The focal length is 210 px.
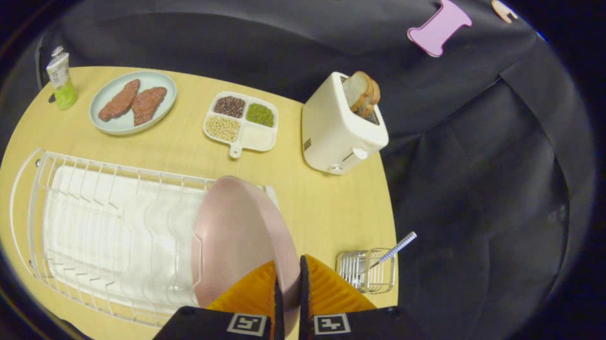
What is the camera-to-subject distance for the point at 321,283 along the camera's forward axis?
0.101m

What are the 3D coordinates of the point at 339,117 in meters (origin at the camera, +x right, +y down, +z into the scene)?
(0.067, -0.111, 0.364)

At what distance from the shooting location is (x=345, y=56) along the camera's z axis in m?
0.514

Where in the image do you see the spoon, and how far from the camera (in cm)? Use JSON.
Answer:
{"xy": [395, 249], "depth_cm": 31.0}

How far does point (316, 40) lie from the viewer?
458 mm

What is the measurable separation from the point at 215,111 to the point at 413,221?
0.917 metres

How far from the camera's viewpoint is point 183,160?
1.125 feet

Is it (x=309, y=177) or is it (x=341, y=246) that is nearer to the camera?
(x=341, y=246)

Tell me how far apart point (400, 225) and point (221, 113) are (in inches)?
35.87

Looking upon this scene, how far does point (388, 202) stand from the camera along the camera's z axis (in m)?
0.554

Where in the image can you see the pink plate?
(240, 232)

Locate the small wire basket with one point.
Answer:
[368,270]

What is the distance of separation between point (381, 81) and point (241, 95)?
0.462 metres

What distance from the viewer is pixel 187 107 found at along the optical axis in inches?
16.00

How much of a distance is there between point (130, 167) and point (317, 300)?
351mm

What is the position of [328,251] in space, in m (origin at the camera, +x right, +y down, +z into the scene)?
(0.056, 0.197, 0.399)

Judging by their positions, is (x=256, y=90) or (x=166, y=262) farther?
(x=256, y=90)

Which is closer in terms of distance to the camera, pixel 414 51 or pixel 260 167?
pixel 260 167

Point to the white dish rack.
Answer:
(90, 226)

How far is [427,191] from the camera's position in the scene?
796 millimetres

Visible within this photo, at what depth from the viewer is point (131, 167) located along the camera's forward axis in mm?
255
